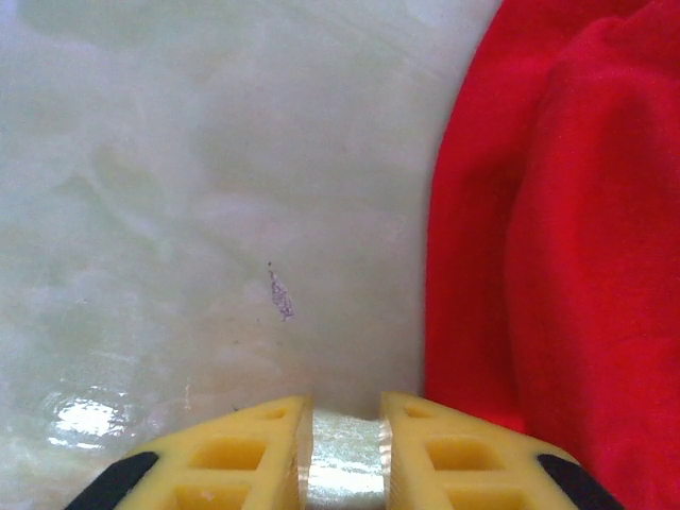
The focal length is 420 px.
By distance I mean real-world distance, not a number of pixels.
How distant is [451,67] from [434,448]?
0.071 metres

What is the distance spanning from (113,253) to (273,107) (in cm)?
4.1

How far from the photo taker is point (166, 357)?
0.274 feet

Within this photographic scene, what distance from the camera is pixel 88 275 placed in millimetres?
78

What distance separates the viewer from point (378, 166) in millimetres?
83

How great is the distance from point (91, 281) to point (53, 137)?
1.04 inches

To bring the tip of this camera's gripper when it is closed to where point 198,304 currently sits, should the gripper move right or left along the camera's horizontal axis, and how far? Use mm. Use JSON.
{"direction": "left", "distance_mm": 29}

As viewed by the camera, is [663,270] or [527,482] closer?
[527,482]

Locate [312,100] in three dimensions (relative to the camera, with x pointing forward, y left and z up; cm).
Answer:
(7.9, 0.5, 2.9)

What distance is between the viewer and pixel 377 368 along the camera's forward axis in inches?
3.63

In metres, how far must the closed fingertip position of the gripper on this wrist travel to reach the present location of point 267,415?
0.024

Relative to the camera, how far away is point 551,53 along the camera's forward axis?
7.9cm

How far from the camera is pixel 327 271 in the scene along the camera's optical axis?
86 millimetres

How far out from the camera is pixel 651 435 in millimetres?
88

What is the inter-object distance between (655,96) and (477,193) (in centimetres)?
3.6

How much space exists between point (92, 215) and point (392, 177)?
5.7 centimetres

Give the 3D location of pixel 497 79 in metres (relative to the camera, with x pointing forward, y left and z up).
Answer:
(0.079, -0.030, 0.033)

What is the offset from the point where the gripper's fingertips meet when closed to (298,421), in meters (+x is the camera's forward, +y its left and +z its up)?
(-0.021, 0.009, 0.000)

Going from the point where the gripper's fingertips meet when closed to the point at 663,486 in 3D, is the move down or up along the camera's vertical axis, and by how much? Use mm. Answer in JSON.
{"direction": "down", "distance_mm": 20}

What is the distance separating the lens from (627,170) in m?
0.080

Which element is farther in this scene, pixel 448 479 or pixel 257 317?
pixel 257 317

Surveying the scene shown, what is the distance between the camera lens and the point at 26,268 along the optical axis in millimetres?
76

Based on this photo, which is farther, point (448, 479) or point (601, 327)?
point (601, 327)

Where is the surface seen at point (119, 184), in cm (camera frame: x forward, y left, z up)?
(7.6, 4.0, 1.3)

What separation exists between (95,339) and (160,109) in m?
0.046
